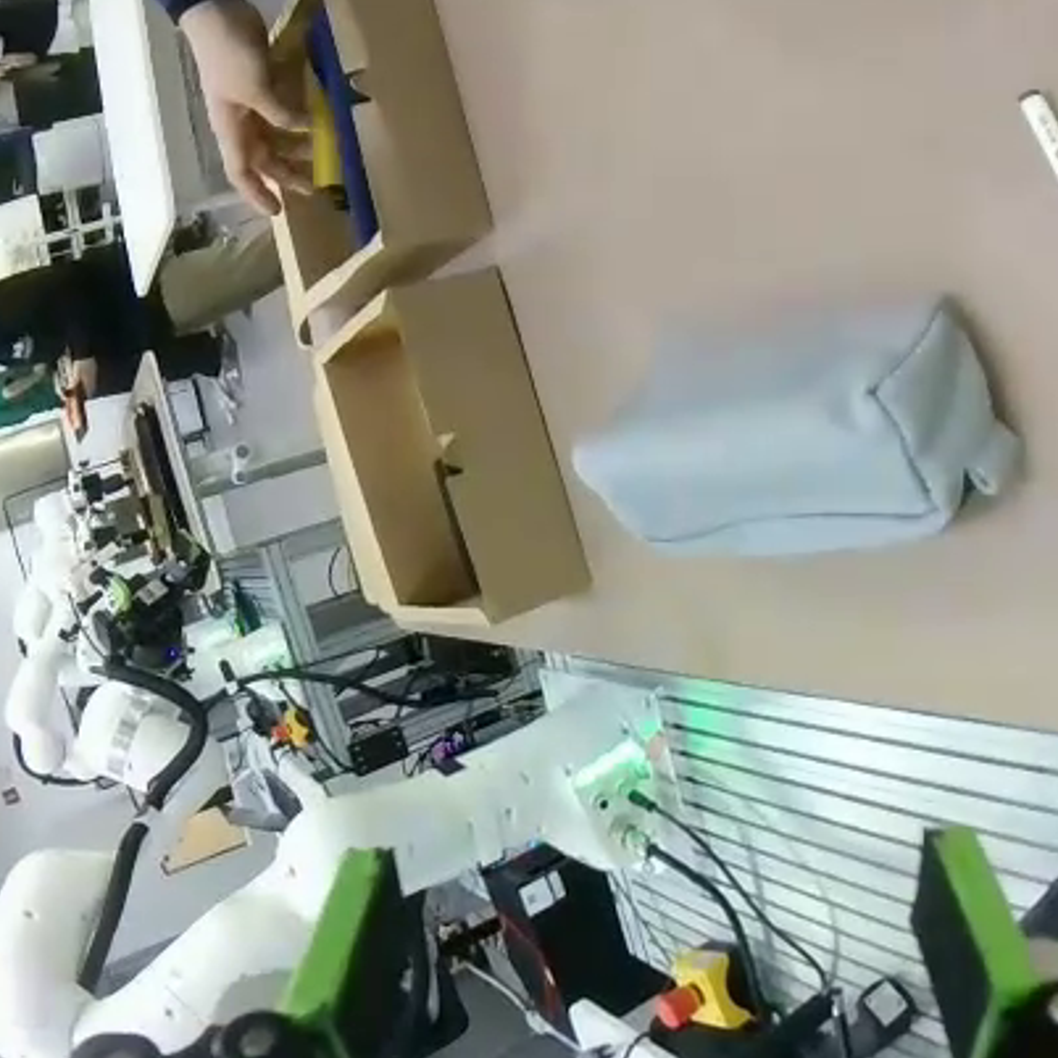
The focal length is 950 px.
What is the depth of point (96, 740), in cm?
99.6
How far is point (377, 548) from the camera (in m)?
0.793
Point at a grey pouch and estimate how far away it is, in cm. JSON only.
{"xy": [832, 430], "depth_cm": 34.9}
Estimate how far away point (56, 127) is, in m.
3.669
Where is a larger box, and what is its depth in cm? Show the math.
Pixel: (488, 556)
Edge pixels: (391, 291), (488, 625)
Span in the image = sqrt((488 - 391)^2 + (625 - 291)^2) = 348 px
Real span ≈ 23.5 cm
Depth = focal length * real span / span in the image = 950 * 23.5 / 348 = 64.2 cm
